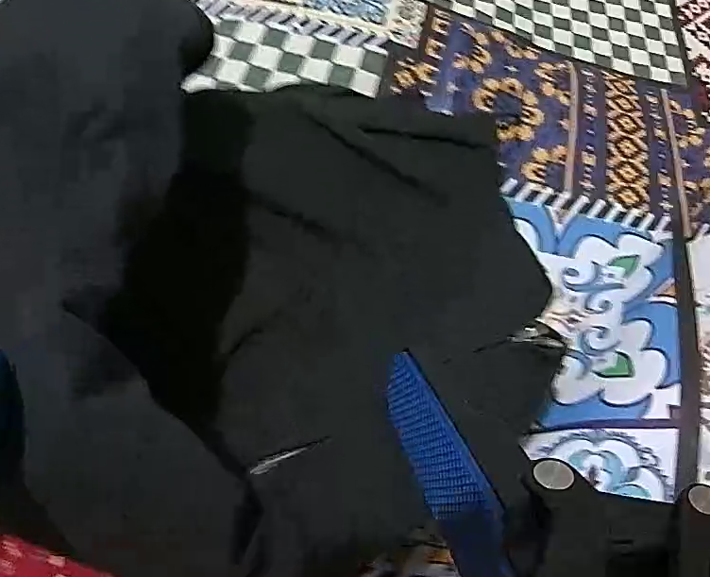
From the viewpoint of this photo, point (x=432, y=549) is 18.0 cm away.
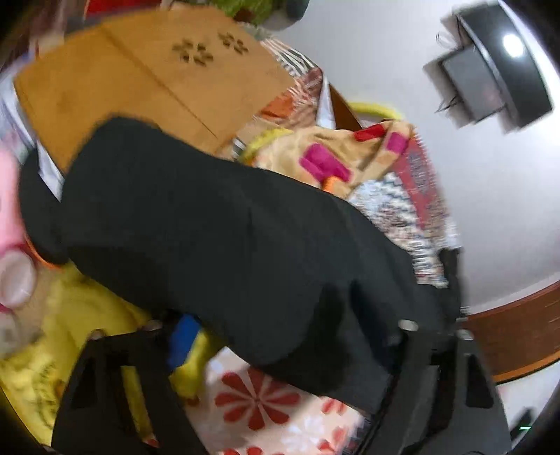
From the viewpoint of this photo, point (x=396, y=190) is 32.9 cm away.
